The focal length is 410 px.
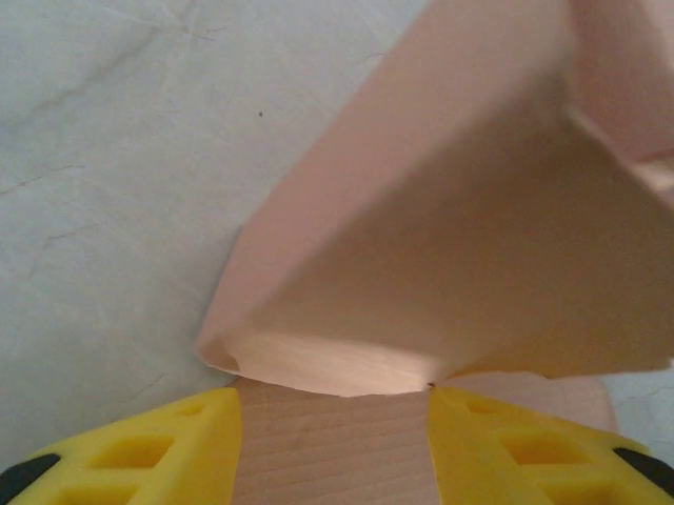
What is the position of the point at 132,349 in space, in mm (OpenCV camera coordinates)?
(-48, 23, 99)

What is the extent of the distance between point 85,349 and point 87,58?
78mm

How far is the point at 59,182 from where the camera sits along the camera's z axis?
0.330 ft

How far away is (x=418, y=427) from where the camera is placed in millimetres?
136

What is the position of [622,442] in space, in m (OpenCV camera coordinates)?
(0.047, 0.030, 0.066)

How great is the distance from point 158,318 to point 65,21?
0.085 m

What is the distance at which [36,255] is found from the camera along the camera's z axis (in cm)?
9.4

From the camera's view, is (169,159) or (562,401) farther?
(562,401)

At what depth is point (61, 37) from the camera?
11.0 cm

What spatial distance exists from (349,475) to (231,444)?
0.050m

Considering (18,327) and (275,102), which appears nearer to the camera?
(18,327)

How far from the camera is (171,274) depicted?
10.9cm

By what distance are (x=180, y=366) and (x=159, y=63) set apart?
0.290 feet

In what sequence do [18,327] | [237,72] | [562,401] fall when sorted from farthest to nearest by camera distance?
[562,401], [237,72], [18,327]

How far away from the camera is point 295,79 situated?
0.148 m

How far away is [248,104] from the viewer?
0.135 m

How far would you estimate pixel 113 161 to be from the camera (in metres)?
0.108

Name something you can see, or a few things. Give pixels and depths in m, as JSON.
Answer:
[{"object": "flat card panel", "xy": [335, 452], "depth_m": 0.119}]
